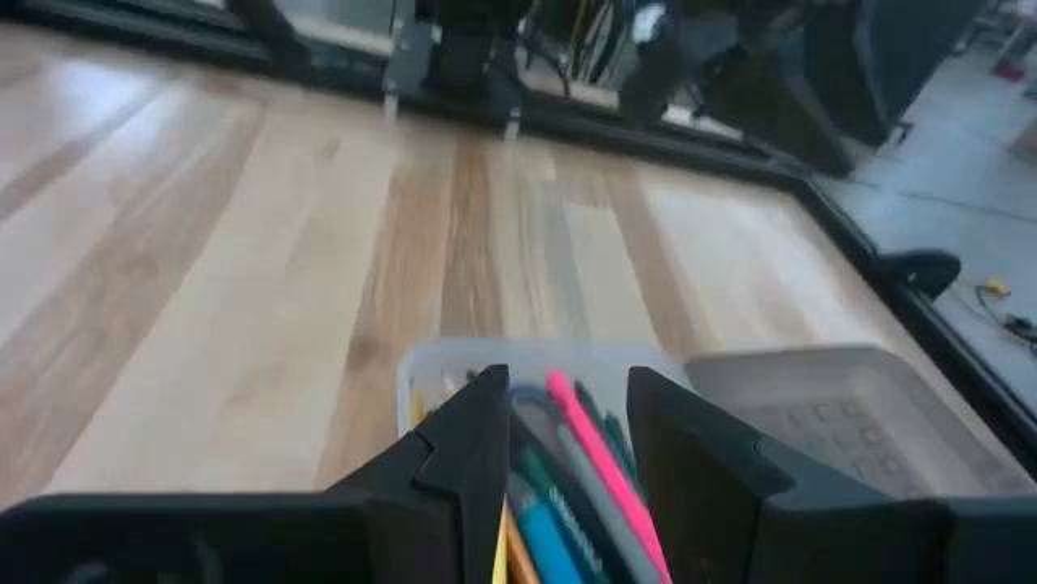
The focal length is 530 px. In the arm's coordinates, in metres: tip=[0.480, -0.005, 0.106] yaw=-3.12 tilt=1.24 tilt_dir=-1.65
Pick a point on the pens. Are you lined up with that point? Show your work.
Pens: pixel (567, 471)
Spot straight below the gripper: below the image
Offset right in the image ~ 0.037 m
Offset up in the image ~ 0.043 m
Image right, in the arm's axes = (cos(yaw), sin(yaw)) = (cos(-3.12), sin(-3.12)) = (-1.000, -0.022)
Image up, in the arm's axes = (-sin(yaw), cos(yaw)) = (0.022, -1.000)
Move = offset right * image right + offset up * image up = 0.037 * (-1.000, -0.022) + 0.043 * (0.022, -1.000) = (-0.036, -0.044) m
New position = tip + move = (0.480, -0.005) + (-0.036, -0.044) = (0.444, -0.049) m
Length of the move = sqrt((-0.036)**2 + (-0.044)**2) = 0.057 m
Lined up (within 0.02 m)? 0.057 >= 0.02, so no
